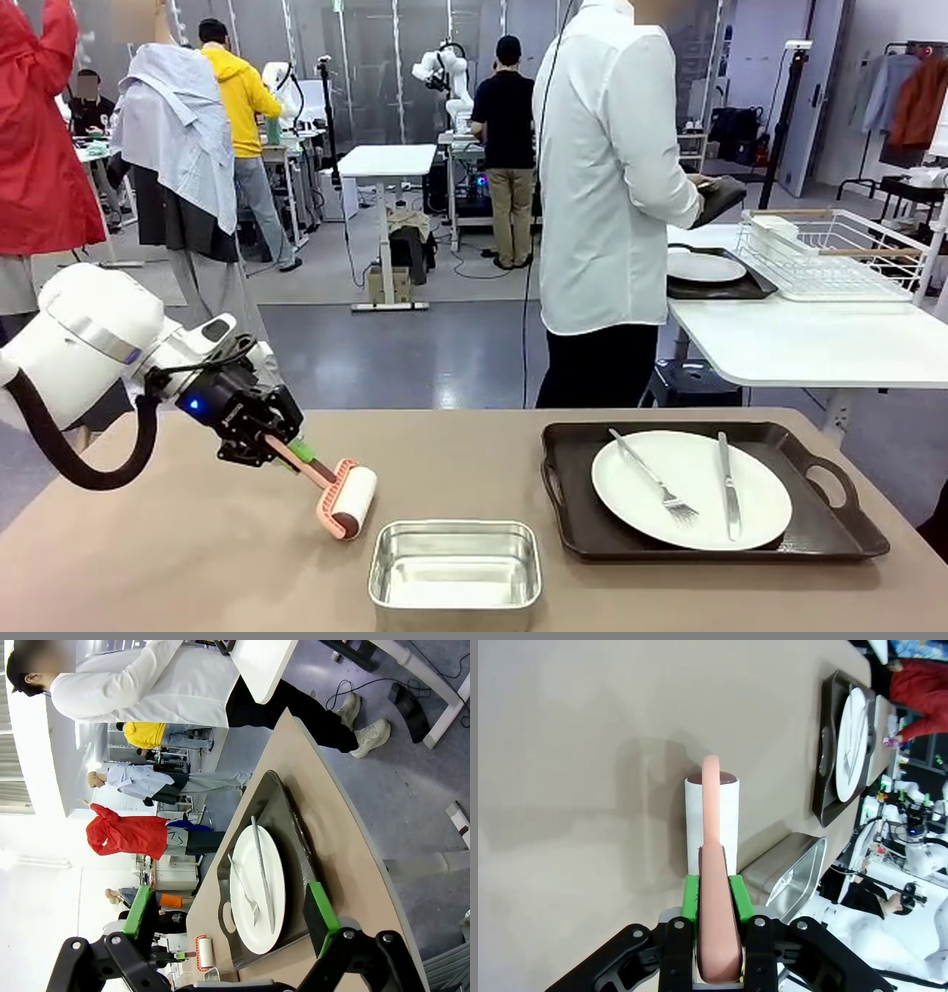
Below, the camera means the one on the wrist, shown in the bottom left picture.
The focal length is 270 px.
Which is the more faraway one, the spot at <209, 689> or the spot at <52, 712>?
A: the spot at <52, 712>
B: the spot at <209, 689>
Answer:
A
Which is the more faraway one, the spot at <290, 663> or the spot at <380, 872>?
A: the spot at <380, 872>
B: the spot at <290, 663>
Answer:
B
Which is the more faraway one, the spot at <53, 679> or the spot at <130, 773>?
A: the spot at <53, 679>
B: the spot at <130, 773>
Answer:
B
